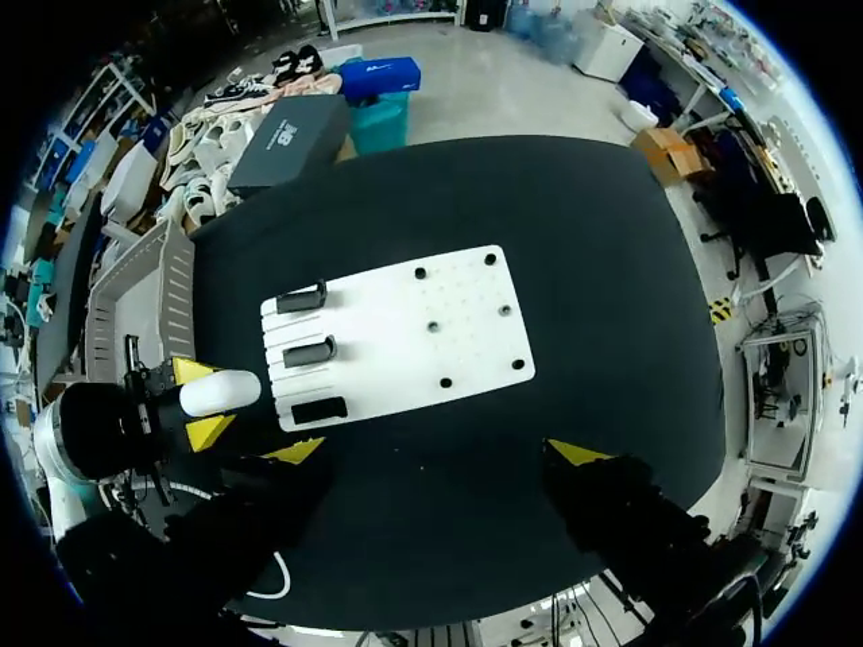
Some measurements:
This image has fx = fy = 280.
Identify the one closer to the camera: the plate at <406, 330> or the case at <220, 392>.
The case

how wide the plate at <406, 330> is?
Roughly 0.159 metres

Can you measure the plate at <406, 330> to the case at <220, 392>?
Roughly 0.204 metres

